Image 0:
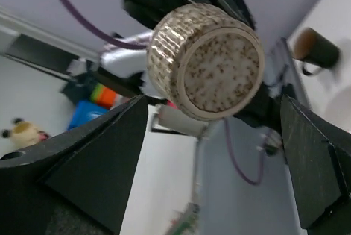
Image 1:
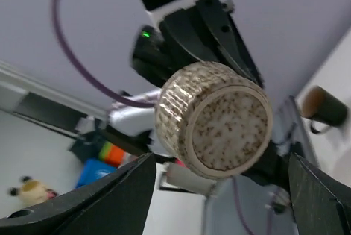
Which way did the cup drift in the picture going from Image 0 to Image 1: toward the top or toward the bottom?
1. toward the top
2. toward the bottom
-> 2. toward the bottom
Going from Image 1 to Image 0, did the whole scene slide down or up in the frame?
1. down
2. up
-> 2. up
